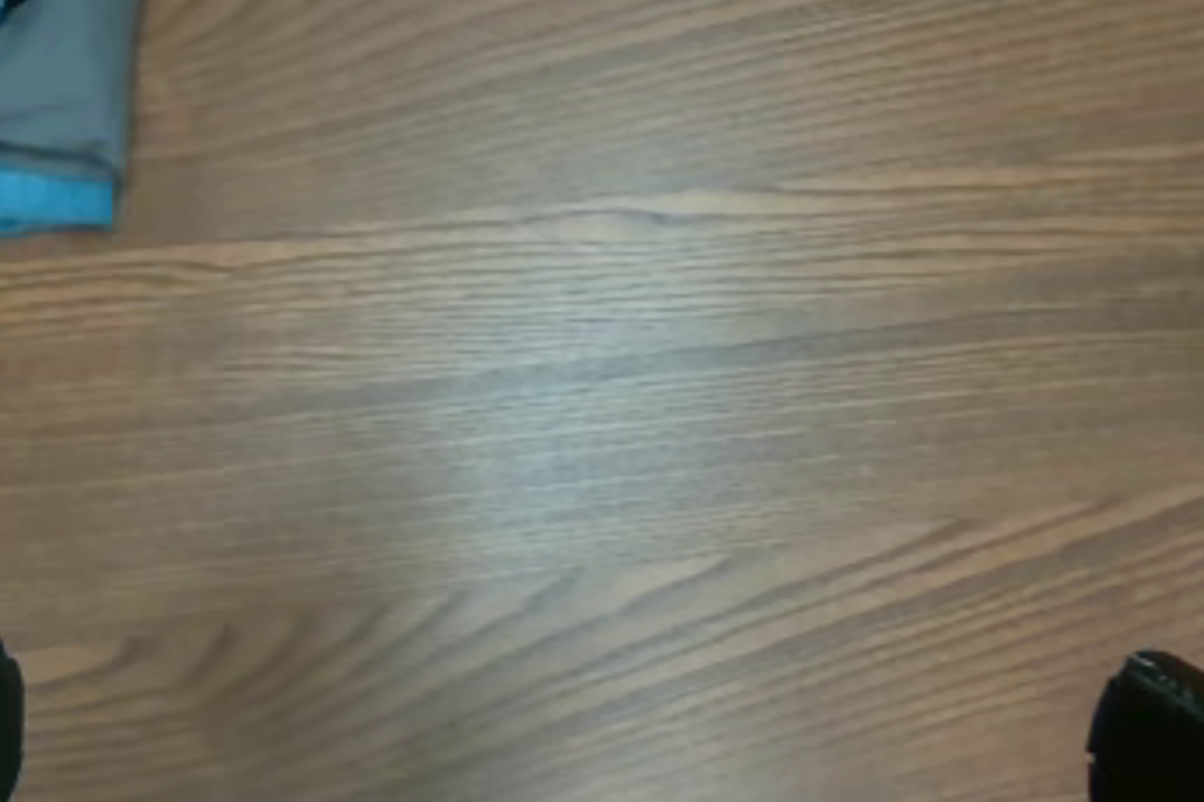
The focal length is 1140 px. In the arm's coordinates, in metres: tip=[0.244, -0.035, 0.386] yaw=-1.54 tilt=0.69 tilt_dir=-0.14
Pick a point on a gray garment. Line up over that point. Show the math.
Gray garment: at (12, 92)
Where the gripper would land: (432, 573)
Gap right in the image ~ -0.172 m
Gap up in the image ~ 0.184 m
Image right, in the arm's axes = (cos(yaw), sin(yaw)) = (cos(-1.54), sin(-1.54)) = (0.031, -1.000)
Image up, in the arm's axes = (-sin(yaw), cos(yaw)) = (1.000, 0.031)
Move = gap right * image right + gap up * image up = -0.172 * (0.031, -1.000) + 0.184 * (1.000, 0.031) = (0.179, 0.178) m
Goal = tip + move = (0.244, -0.035) + (0.179, 0.178) = (0.423, 0.143) m
Length of the move = sqrt(0.179**2 + 0.178**2) = 0.252 m
Lined up already (within 0.02 m)? 0.252 >= 0.02, so no
